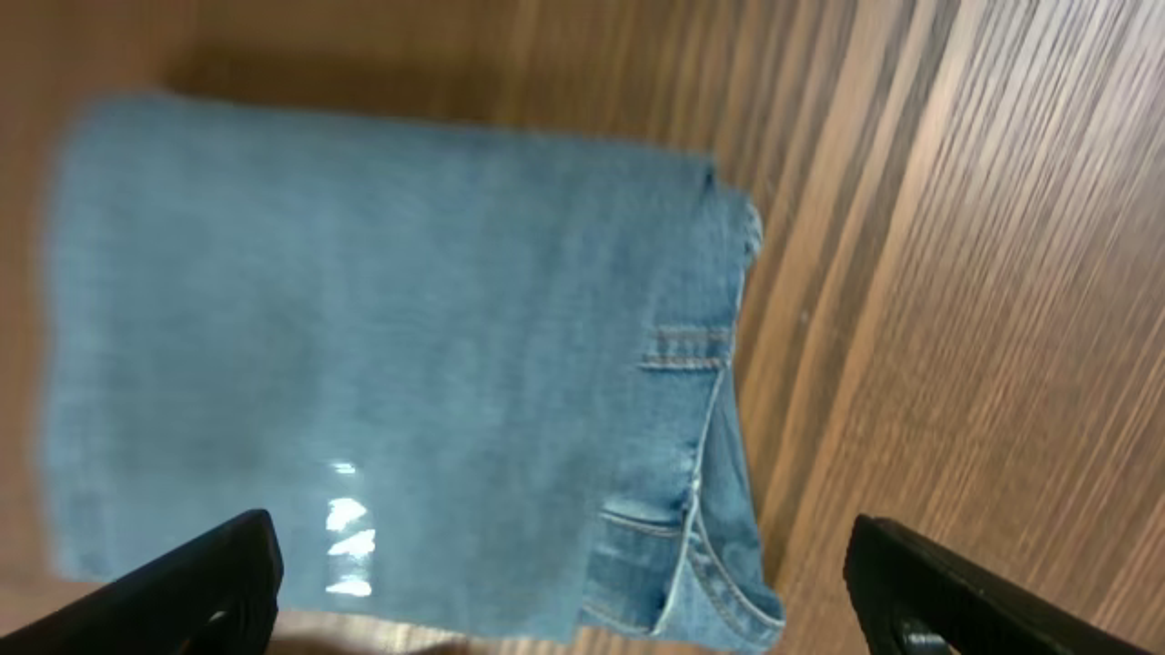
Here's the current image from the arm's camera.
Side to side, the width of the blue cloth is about 22.2cm.
